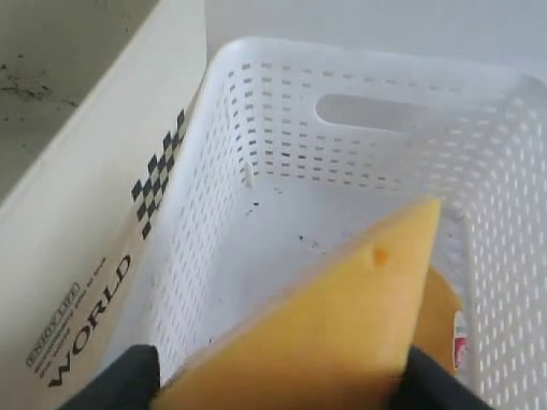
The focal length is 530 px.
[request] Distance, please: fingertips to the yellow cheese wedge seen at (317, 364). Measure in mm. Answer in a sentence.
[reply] The yellow cheese wedge seen at (317, 364) sits 21 millimeters from the gripper's fingertips.
